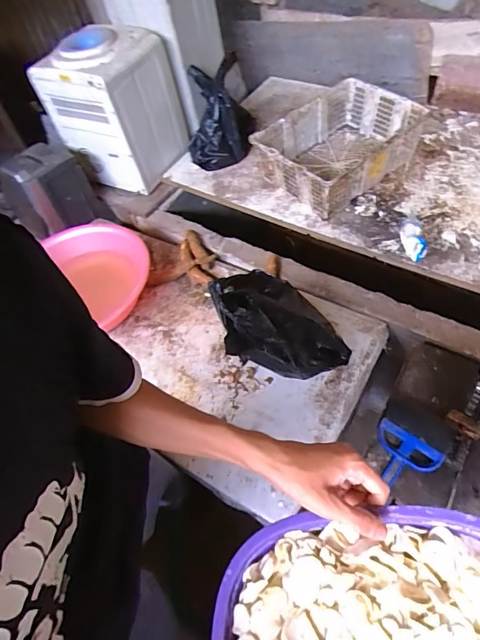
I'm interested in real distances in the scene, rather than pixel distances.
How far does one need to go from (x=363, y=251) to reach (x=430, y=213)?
24.0 cm

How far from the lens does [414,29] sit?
129.6cm

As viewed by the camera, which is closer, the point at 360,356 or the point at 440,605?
the point at 440,605

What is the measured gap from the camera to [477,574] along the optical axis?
383mm

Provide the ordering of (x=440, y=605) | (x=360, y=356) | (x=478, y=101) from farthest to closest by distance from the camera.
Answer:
(x=478, y=101)
(x=360, y=356)
(x=440, y=605)

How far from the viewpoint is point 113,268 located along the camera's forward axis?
49.48 inches

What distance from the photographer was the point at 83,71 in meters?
1.150

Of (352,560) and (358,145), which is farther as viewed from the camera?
(358,145)

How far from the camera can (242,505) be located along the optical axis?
0.897 m

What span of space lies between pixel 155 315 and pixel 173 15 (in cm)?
89.0

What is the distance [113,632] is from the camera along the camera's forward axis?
1.649 feet

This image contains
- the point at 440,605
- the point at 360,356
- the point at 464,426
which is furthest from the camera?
the point at 360,356

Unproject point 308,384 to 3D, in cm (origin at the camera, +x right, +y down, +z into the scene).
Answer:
(16.2, 15.0, 99.6)

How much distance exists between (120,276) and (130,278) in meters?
0.029

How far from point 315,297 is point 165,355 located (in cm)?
42.4

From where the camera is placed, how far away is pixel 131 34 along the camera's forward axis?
1.210 m

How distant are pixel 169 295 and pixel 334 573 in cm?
90.3

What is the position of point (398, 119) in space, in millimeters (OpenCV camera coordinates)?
(515, -651, 1317)

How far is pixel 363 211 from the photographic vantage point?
48.34 inches

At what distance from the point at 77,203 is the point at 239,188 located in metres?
0.538

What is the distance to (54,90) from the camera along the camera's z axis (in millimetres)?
1229

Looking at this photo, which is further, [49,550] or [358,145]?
[358,145]

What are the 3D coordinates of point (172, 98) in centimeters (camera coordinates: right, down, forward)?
(-21.6, -71.0, 132.6)
